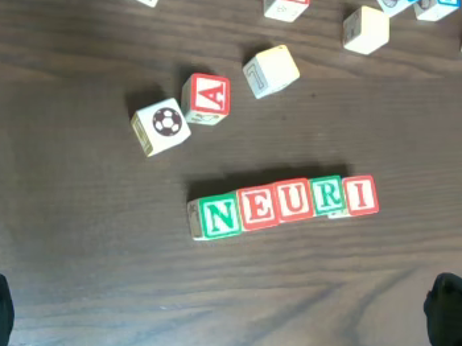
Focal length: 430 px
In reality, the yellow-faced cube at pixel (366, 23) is 40 mm wide.
